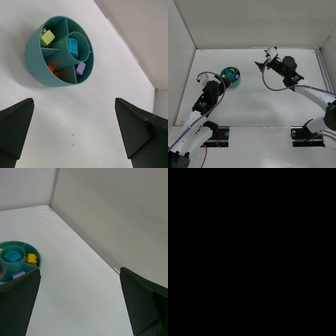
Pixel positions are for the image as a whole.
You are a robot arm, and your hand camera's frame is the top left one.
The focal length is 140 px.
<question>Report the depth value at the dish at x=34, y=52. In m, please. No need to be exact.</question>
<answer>0.26 metres from the camera.</answer>
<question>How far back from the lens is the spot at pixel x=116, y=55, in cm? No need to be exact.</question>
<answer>Looks like 61 centimetres.</answer>
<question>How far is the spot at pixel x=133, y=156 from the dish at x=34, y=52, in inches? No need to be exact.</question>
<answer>Looks like 9 inches.</answer>
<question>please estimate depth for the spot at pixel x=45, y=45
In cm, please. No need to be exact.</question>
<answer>Roughly 27 centimetres from the viewpoint.</answer>
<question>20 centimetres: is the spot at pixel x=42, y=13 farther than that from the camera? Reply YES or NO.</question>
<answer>YES</answer>
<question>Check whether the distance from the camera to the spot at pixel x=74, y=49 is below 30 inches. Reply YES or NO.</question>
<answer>YES</answer>
